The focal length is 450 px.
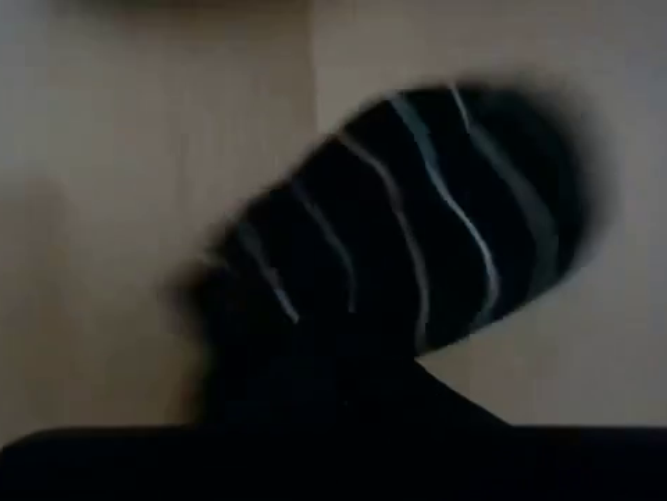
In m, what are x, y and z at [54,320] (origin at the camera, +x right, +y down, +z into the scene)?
(-0.084, 0.021, 0.127)

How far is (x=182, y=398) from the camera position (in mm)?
127

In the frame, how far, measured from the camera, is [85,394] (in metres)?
0.125

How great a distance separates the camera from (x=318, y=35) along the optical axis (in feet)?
0.481

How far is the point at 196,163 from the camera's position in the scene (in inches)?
5.41

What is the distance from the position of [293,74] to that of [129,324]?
93mm

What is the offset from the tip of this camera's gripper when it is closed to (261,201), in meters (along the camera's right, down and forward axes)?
(-0.023, -0.035, 0.027)

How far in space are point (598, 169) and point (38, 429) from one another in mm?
186

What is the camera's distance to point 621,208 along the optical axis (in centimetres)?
14.6

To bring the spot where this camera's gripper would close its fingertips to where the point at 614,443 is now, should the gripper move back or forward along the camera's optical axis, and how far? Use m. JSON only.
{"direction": "back", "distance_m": 0.071}

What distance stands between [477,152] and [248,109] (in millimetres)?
73

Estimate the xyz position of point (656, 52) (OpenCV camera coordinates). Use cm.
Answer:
(10.4, -6.4, 15.4)

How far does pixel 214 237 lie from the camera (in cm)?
13.5

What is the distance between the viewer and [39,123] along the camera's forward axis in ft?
0.444

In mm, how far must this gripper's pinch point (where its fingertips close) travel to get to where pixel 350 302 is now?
23

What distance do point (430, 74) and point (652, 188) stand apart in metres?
0.077

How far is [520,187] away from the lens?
0.466 ft

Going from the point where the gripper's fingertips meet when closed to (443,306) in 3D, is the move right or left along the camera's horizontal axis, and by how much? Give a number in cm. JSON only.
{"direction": "right", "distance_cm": 3.1}

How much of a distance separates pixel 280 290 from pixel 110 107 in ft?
0.261

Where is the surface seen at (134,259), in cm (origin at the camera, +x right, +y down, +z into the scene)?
(-6.1, 0.3, 13.2)

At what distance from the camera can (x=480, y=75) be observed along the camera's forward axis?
0.486 ft
